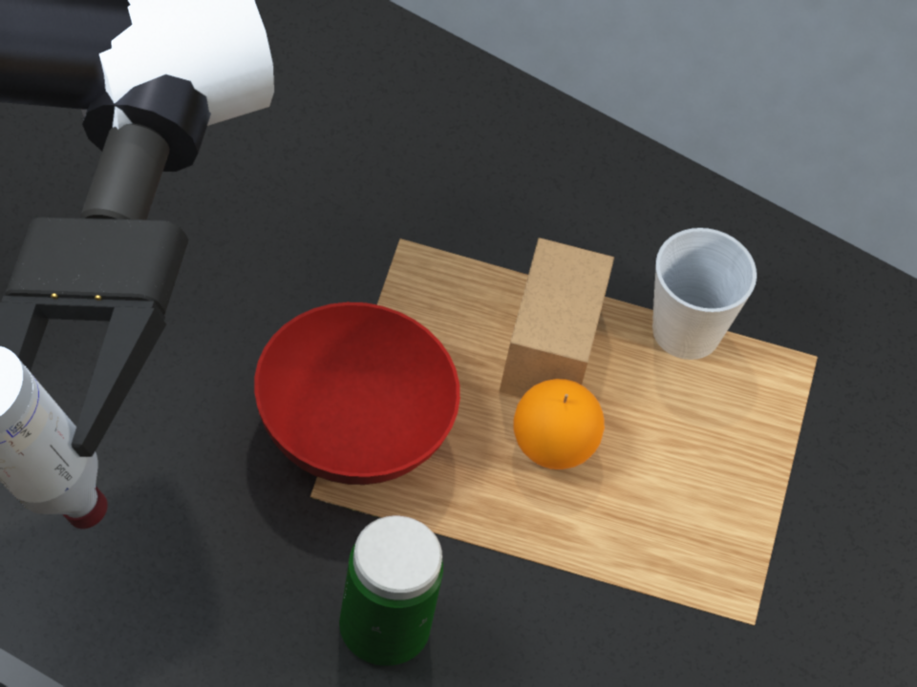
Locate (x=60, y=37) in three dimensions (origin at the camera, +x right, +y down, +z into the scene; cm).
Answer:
(-27.3, -21.0, 195.0)

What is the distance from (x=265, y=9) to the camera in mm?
2528

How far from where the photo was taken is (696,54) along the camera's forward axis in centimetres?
365.0

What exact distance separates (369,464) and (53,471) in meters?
0.46

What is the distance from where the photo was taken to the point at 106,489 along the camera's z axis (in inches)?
88.25

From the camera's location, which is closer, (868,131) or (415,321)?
(415,321)

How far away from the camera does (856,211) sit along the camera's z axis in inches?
139.34

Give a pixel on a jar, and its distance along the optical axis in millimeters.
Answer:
(391, 591), 2085 millimeters

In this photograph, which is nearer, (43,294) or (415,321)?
(43,294)

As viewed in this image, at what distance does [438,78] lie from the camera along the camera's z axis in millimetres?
2507

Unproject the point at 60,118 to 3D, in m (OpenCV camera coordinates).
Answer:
(-0.341, -0.193, 2.437)

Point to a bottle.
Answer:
[43,451]

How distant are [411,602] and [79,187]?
52.5 cm

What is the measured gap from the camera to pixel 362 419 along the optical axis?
229.8cm

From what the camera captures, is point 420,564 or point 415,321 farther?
point 415,321

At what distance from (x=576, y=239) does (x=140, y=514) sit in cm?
45.9

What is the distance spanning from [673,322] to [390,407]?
242 millimetres

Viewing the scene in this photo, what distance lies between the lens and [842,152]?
358.9cm

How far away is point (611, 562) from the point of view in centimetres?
225.5
